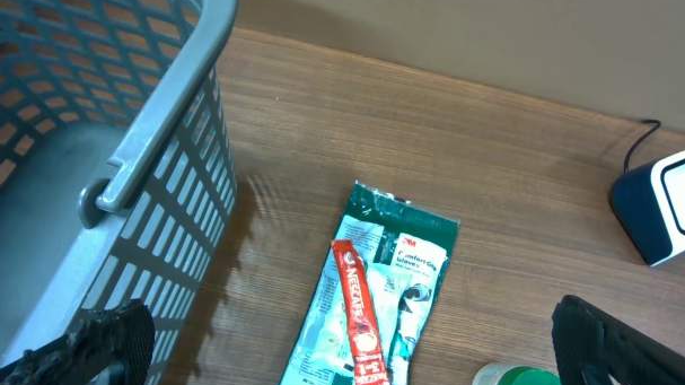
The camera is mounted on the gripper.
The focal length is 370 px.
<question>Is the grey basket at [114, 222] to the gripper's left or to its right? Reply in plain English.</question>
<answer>With the gripper as reference, the grey basket at [114, 222] sits to the left.</answer>
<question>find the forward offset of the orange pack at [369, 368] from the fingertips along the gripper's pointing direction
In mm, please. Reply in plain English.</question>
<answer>Only counting the approach direction, the orange pack at [369, 368] is forward of the fingertip plane by 165 mm.</answer>
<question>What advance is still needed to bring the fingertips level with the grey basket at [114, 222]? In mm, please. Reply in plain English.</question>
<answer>Along the tool axis, the grey basket at [114, 222] sits beyond the tool tip by 71 mm.</answer>
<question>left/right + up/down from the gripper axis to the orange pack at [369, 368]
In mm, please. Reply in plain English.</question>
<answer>To line the gripper up with the orange pack at [369, 368] in its own frame, it should move 7 mm to the right and 233 mm down.</answer>
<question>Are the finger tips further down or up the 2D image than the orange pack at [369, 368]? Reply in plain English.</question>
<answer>In the 2D image, the finger tips appear further up.</answer>
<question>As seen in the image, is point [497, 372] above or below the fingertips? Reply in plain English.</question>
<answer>In the image, point [497, 372] is below the fingertips.</answer>
